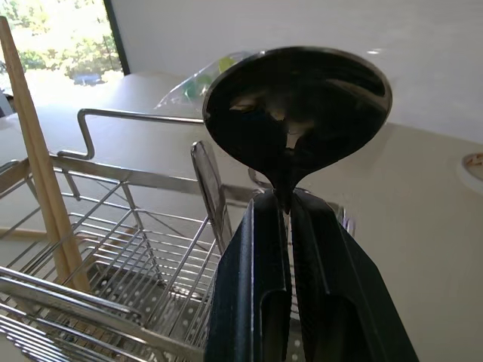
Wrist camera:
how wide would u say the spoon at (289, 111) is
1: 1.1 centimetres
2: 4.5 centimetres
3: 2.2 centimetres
2
